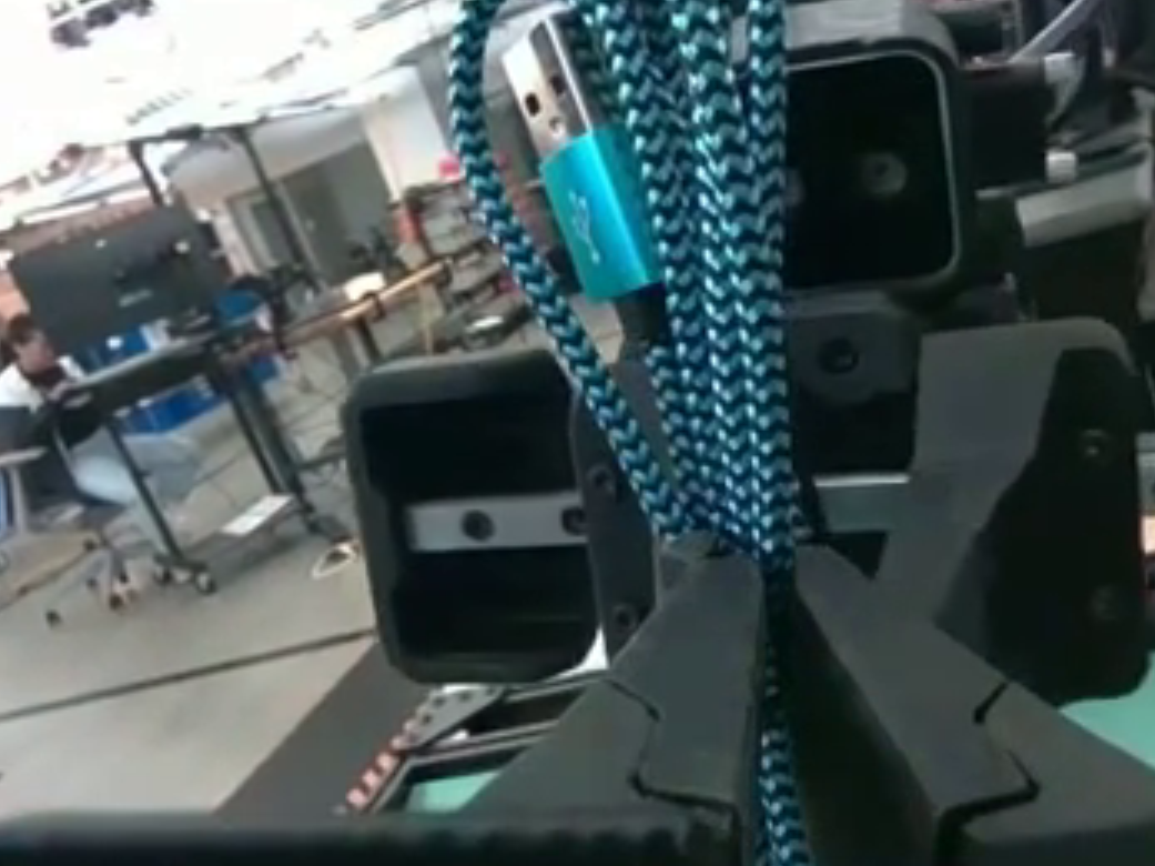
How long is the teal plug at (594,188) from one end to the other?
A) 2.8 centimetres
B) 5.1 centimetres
A) 2.8 centimetres
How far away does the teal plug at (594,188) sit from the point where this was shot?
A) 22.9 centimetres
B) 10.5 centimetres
B) 10.5 centimetres
